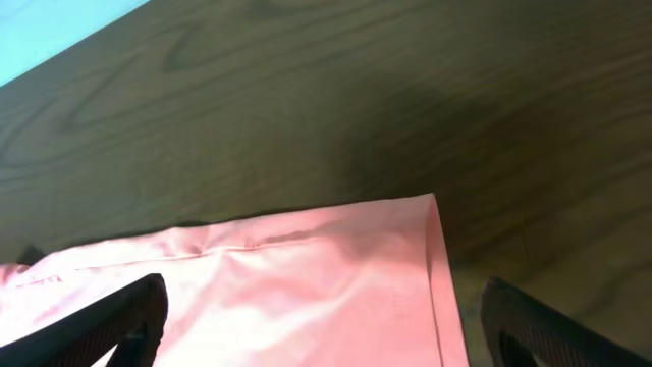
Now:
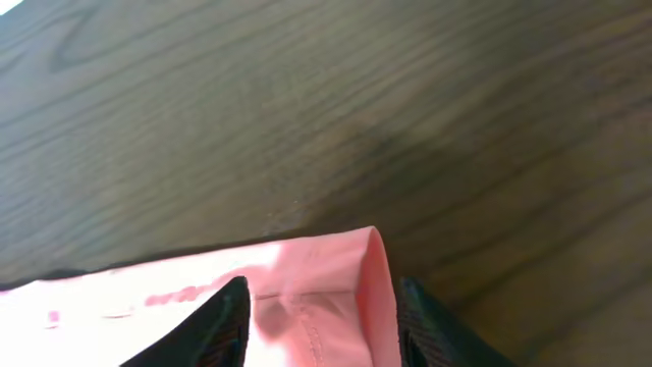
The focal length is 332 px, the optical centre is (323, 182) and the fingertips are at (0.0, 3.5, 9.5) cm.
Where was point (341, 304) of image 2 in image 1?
[415, 237]
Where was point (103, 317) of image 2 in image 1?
[233, 252]
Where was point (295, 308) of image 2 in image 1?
[383, 240]
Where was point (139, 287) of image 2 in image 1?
[258, 231]
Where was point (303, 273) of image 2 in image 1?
[387, 220]
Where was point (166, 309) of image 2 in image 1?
[284, 245]
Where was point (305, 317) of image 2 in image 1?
[390, 245]
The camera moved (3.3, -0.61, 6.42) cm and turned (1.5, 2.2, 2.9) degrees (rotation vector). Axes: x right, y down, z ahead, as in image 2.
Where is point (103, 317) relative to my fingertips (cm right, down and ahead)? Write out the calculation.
In image 1: (233, 252)
Lens distortion: small
With the camera's turn undone = (233, 252) rotated by (-1.5, -2.2, -2.9) degrees = (223, 267)
Shift in x = 223 − 103 = 120 px
Pixels from centre = 223 − 323 = -100 px
Depth = (focal length × move right − pixels from centre × move ahead) / shift = (332 × 3.3 − (-100) × 6.42) / 120 = (1095.6 − (-642)) / 120 = 1737.6 / 120 = 14.5 cm
Right of the camera = (x − centre x) × depth / focal length = (103 − 323) × 14.5 / 332 = -9.6 cm
Down from the camera = (y − centre y) × depth / focal length = (317 − 182) × 14.5 / 332 = 5.9 cm
Offset = (right, down, depth) − fingertips = (-9.6, 5.9, 14.5) − (0.0, 3.5, 9.5) = (-9.6, 2.4, 5.0) cm
Would closing now pinch that exact spot? no
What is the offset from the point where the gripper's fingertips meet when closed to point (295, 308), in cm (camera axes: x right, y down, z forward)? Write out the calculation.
In image 1: (383, 240)
Lens distortion: small
With the camera's turn undone = (383, 240) rotated by (-1.5, -2.2, -2.9) degrees = (373, 246)
Shift in x = 373 − 295 = 78 px
Pixels from centre = 373 − 323 = 50 px
Depth = (focal length × move right − pixels from centre × move ahead) / shift = (332 × 3.3 − 50 × 6.42) / 78 = (1095.6 − 321) / 78 = 774.6 / 78 = 9.9 cm
Right of the camera = (x − centre x) × depth / focal length = (295 − 323) × 9.9 / 332 = -0.8 cm
Down from the camera = (y − centre y) × depth / focal length = (308 − 182) × 9.9 / 332 = 3.8 cm
Offset = (right, down, depth) − fingertips = (-0.8, 3.8, 9.9) − (0.0, 3.5, 9.5) = (-0.8, 0.3, 0.4) cm
Would closing now pinch that exact spot? yes
